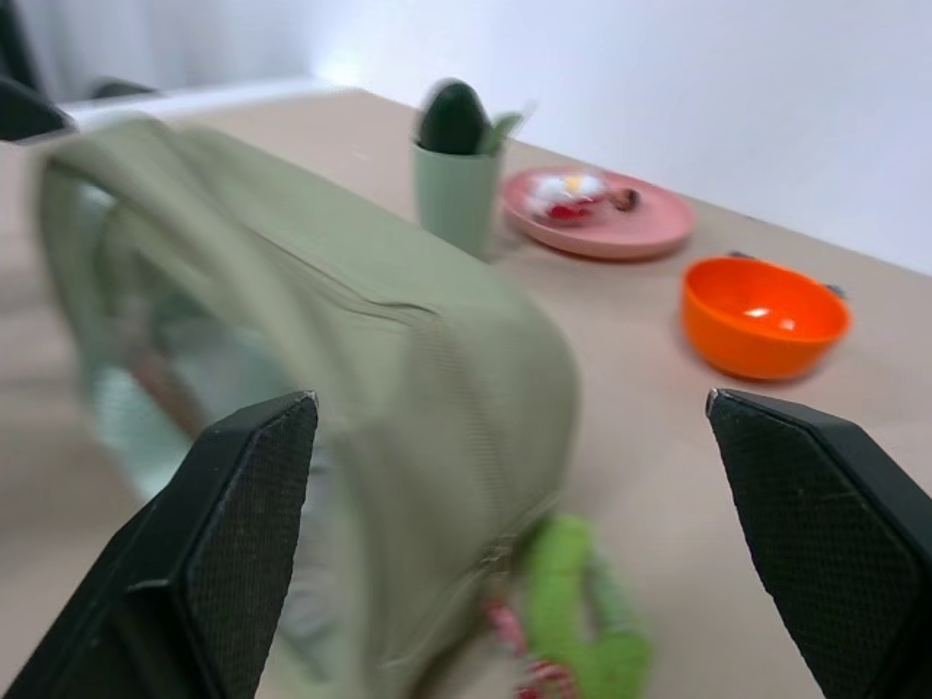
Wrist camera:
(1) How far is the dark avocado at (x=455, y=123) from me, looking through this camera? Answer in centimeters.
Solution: Estimated at 43.0 centimeters.
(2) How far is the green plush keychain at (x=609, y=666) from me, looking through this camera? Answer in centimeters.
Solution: Estimated at 22.3 centimeters.
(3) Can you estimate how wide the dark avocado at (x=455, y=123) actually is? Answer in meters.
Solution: That'd be about 0.047 meters.
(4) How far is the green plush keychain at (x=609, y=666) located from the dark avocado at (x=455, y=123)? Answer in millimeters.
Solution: They're about 363 millimeters apart.
